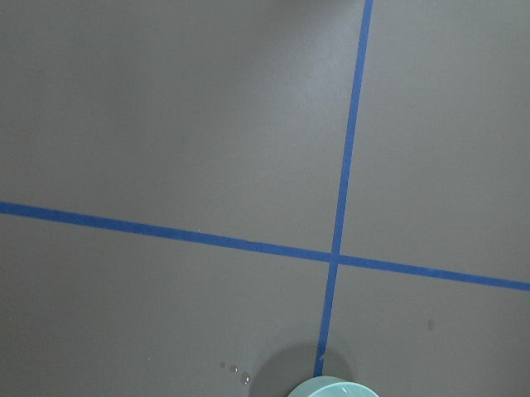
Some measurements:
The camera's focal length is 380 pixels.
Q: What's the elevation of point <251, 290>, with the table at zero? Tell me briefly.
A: It's 0.0 centimetres up.
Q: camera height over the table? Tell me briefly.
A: It's 37.9 centimetres up.
